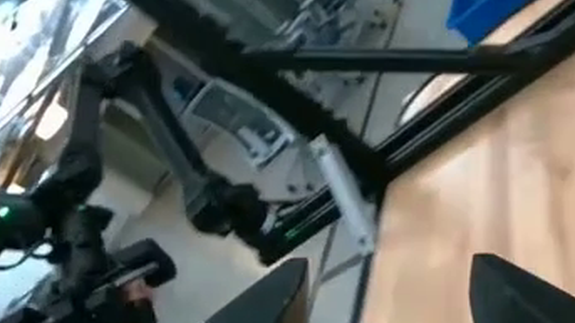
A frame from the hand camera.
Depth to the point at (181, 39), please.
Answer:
It's about 0.607 meters away.
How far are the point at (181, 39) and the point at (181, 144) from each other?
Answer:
Straight line: 0.230 meters.
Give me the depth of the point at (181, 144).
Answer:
Maybe 0.806 meters.
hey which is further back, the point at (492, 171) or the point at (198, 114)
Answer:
The point at (198, 114), it's more distant.
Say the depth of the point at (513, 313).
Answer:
It's about 0.080 meters away.
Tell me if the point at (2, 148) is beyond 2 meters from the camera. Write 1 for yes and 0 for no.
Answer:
1
